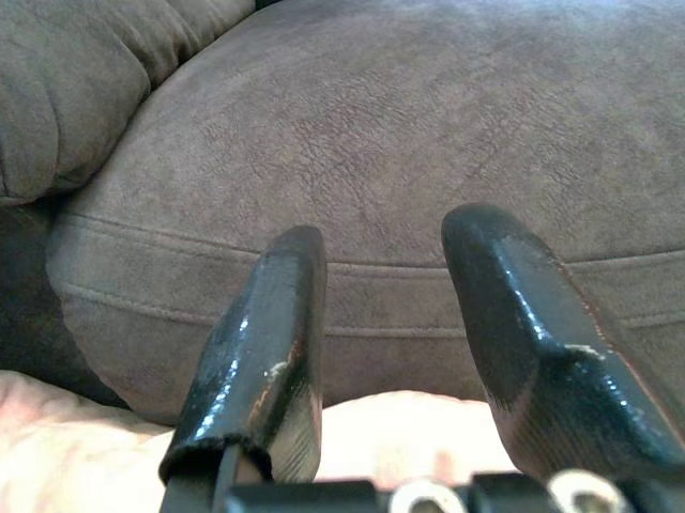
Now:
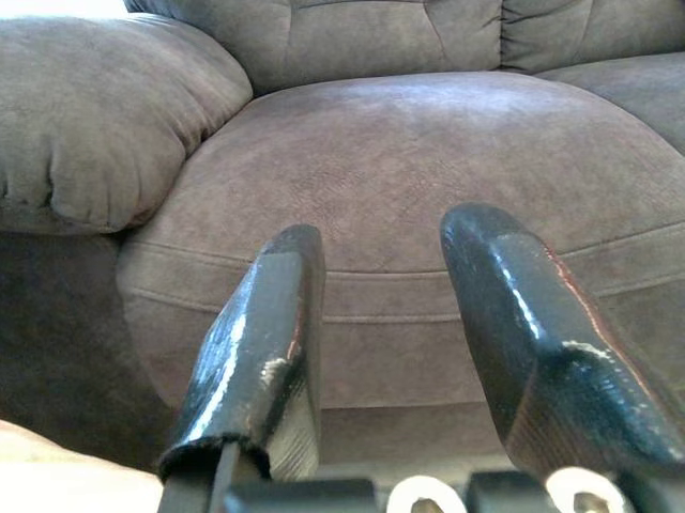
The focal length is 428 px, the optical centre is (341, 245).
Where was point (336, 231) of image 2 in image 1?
[369, 201]
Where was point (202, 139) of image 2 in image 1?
[181, 60]
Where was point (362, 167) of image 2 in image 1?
[408, 98]
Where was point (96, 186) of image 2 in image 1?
out of view
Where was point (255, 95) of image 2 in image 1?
[258, 5]
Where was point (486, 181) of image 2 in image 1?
[607, 120]
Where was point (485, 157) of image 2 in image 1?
[603, 82]
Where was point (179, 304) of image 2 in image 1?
[135, 307]
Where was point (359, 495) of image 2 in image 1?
on the gripper
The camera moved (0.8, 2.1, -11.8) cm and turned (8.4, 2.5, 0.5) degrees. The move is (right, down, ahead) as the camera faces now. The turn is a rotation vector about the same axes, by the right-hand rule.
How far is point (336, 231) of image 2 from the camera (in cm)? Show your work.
Match in image 1: (369, 201)
Lens distortion: small
With the camera's turn undone = (369, 201) rotated by (-8.4, -2.5, -0.5) degrees = (350, 264)
Shift in y = 264 − 231 = 33 px
Pixels from centre = 264 − 245 = 19 px
Depth = (focal length × move down − pixels from centre × move ahead) / shift = (428 × 2.1 − 19 × (-11.8)) / 33 = (898.8 − (-224.2)) / 33 = 1123 / 33 = 34.0 cm
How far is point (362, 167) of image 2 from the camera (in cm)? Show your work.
Match in image 1: (408, 98)
Lens distortion: small
With the camera's turn undone = (408, 98) rotated by (-8.4, -2.5, -0.5) degrees = (386, 165)
Shift in x = 386 − 362 = 24 px
Pixels from centre = 386 − 341 = 45 px
Depth = (focal length × move right − pixels from centre × move ahead) / shift = (428 × 0.8 − 45 × (-11.8)) / 24 = (342.4 − (-531)) / 24 = 873.4 / 24 = 36.4 cm
